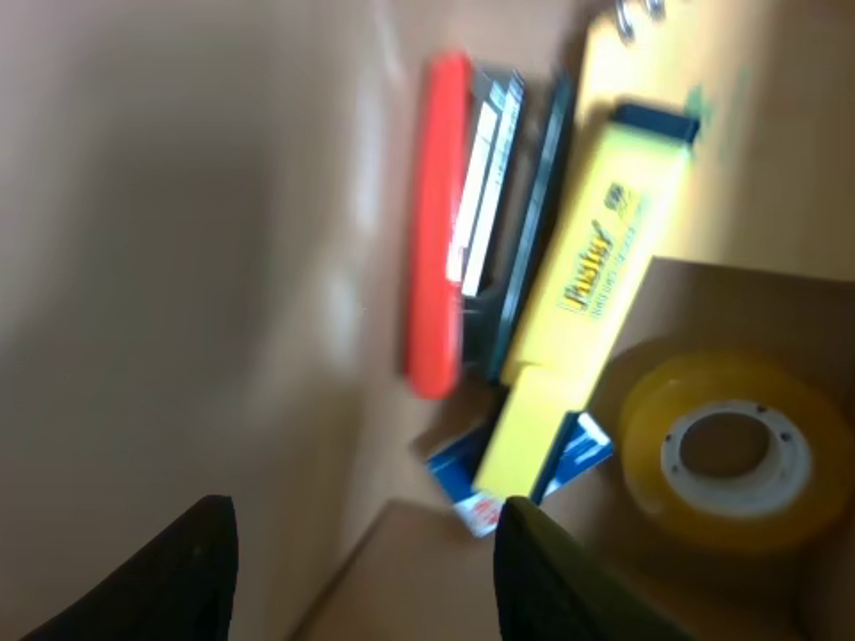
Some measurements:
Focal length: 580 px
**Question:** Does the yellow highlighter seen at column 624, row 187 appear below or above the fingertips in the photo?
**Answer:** above

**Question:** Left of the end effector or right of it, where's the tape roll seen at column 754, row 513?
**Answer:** right

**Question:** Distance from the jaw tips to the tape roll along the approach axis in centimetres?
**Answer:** 5.1 cm

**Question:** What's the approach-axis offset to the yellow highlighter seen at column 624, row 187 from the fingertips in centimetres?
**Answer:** 8.0 cm

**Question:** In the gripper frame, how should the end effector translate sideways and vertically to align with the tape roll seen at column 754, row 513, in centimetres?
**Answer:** right 11.2 cm / down 4.8 cm

